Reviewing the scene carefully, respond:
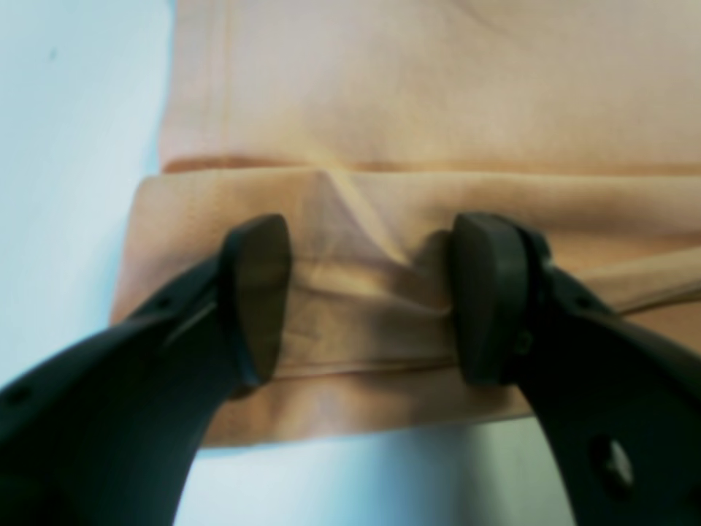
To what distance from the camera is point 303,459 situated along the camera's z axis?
11.3 cm

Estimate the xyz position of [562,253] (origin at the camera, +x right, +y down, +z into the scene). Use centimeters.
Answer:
(6.1, -0.3, 10.9)

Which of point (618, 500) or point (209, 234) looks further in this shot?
point (209, 234)

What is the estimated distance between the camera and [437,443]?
10.9 centimetres

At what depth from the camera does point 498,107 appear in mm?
121

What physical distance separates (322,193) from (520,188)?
0.057 metres

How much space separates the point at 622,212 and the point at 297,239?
0.093 metres

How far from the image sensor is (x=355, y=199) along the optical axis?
11.4 centimetres

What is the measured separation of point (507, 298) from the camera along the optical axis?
0.076 metres

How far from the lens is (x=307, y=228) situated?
0.115 metres

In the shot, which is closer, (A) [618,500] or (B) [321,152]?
(A) [618,500]

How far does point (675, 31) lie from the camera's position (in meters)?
0.121

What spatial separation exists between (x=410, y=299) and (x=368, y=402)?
0.030 m

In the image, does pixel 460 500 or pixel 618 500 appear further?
pixel 460 500

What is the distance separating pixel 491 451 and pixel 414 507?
28 millimetres

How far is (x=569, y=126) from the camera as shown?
11.8 centimetres

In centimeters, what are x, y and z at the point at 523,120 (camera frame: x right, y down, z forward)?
(5.4, -4.4, 12.0)

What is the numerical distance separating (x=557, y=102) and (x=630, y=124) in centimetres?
2.3

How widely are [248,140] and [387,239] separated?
53 millimetres

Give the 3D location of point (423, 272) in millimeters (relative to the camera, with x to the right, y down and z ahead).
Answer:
(21, 3, 110)

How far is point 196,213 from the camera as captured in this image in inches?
4.64
